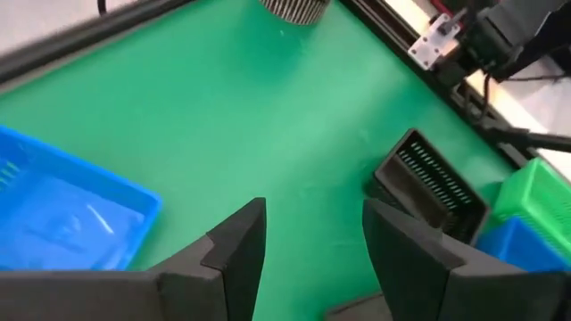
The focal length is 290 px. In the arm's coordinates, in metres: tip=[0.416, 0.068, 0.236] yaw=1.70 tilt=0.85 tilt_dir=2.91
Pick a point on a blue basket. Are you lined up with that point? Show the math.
Blue basket: pixel (78, 215)
Spot straight below the gripper: (218, 266)
Error right in the image ≈ -0.140 m
Error up in the image ≈ 0.042 m
Image right, in the arm's axes = (cos(yaw), sin(yaw)) = (cos(1.70), sin(1.70)) = (-0.129, 0.992)
Image up, in the arm's axes = (-sin(yaw), cos(yaw)) = (-0.992, -0.129)
Move = error right × image right + error up × image up = -0.140 × (-0.129, 0.992) + 0.042 × (-0.992, -0.129) = (-0.024, -0.144) m
Target = tip + move = (0.416, 0.068) + (-0.024, -0.144) = (0.392, -0.076) m
Length of the move = √((-0.024)² + (-0.144)²) = 0.146 m
Lined up (within 0.02 m)? 0.146 ≥ 0.02, so no
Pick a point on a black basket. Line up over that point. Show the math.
Black basket: pixel (417, 183)
Spot straight below the gripper: (218, 266)
Error right in the image ≈ 0.278 m
Error up in the image ≈ 0.124 m
Image right, in the arm's axes = (cos(yaw), sin(yaw)) = (cos(1.70), sin(1.70)) = (-0.129, 0.992)
Image up, in the arm's axes = (-sin(yaw), cos(yaw)) = (-0.992, -0.129)
Move = error right × image right + error up × image up = 0.278 × (-0.129, 0.992) + 0.124 × (-0.992, -0.129) = (-0.159, 0.260) m
Target = tip + move = (0.416, 0.068) + (-0.159, 0.260) = (0.257, 0.328) m
Length of the move = √((-0.159)² + 0.260²) = 0.305 m
Lined up already (within 0.02 m)? 0.305 ≥ 0.02, so no
